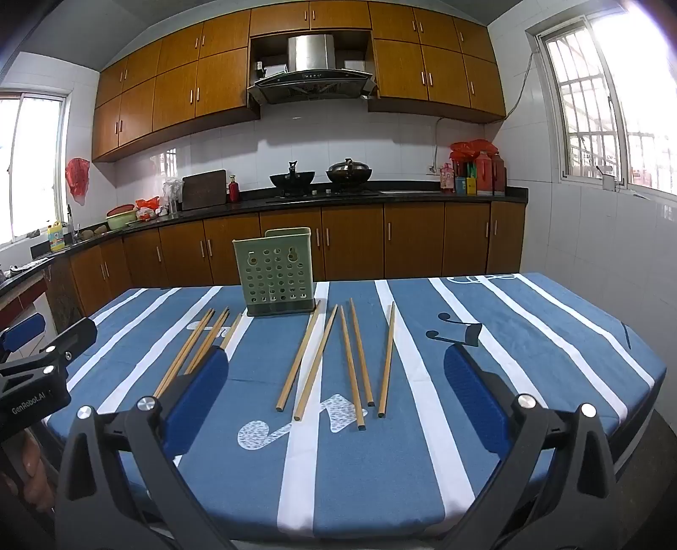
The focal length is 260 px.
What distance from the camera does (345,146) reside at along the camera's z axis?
1.896 m

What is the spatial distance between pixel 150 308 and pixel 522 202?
2.203m

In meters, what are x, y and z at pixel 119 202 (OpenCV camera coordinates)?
(-2.198, -0.735, 1.849)

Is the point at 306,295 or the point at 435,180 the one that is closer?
the point at 306,295

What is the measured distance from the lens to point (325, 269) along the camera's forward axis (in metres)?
1.631

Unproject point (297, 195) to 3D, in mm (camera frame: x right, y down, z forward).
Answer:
(-271, -546, 1703)

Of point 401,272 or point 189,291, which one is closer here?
point 189,291

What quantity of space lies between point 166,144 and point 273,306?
228.4 cm

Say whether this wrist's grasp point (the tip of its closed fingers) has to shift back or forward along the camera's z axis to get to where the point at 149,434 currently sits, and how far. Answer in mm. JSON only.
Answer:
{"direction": "back", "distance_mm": 84}

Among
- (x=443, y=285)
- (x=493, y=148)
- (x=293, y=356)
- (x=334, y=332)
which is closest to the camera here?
(x=293, y=356)

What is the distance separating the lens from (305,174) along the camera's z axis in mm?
1613

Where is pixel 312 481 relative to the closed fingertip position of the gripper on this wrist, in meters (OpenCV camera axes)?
(-0.022, 0.134, 0.036)

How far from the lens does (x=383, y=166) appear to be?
196.3 cm

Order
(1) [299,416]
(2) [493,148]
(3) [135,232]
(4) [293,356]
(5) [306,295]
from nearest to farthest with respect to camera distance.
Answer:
1. (1) [299,416]
2. (4) [293,356]
3. (5) [306,295]
4. (3) [135,232]
5. (2) [493,148]

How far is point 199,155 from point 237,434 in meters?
2.266

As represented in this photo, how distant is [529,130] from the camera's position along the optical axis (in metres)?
1.302

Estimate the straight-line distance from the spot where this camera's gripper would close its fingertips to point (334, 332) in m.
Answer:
0.274

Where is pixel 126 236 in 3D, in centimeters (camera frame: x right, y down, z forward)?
(-154.6, -29.0, 142.4)

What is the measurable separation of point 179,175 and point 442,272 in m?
2.275

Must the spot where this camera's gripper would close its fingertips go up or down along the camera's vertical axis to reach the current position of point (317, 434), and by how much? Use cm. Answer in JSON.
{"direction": "down", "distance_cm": 11.6}

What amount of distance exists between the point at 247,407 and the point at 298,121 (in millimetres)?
2089

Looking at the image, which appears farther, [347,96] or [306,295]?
[347,96]

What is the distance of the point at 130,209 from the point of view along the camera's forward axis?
5.591 feet

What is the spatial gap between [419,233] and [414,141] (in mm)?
912

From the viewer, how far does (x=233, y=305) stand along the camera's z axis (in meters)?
0.498

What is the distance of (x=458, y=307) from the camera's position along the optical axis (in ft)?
1.483

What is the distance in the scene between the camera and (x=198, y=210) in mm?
1656
